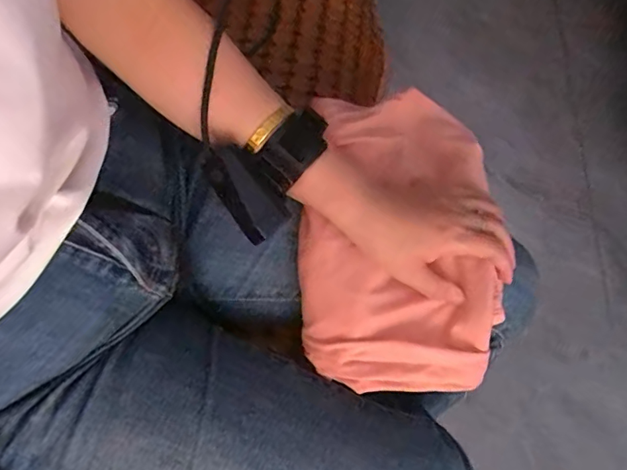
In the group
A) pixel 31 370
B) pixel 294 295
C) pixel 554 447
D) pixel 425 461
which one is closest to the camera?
pixel 31 370

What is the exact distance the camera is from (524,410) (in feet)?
2.590

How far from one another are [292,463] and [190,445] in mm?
72

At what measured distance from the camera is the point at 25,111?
226 millimetres

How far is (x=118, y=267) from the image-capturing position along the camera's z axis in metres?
0.359

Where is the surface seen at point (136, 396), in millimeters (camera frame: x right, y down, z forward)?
(-124, 114, 363)

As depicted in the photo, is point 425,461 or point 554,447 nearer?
point 425,461

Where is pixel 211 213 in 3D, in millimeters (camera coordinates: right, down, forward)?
(-83, -18, 417)

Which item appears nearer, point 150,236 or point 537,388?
point 150,236

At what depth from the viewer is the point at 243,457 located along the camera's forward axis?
0.352 m

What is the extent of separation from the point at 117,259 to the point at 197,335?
0.090 m

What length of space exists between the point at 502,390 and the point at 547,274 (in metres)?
0.289

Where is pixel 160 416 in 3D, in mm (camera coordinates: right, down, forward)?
(-106, 127, 359)

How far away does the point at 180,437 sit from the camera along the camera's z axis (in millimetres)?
354

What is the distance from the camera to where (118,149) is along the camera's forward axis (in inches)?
14.91

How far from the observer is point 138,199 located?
37.9cm

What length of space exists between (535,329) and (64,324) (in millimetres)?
720

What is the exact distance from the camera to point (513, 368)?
0.811 meters

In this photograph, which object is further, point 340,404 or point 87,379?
point 340,404

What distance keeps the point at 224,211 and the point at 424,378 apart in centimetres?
20.7

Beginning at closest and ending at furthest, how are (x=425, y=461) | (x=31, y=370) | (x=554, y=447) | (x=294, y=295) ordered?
(x=31, y=370), (x=425, y=461), (x=294, y=295), (x=554, y=447)

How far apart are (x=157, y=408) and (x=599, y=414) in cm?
70.0

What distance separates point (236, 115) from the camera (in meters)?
0.376
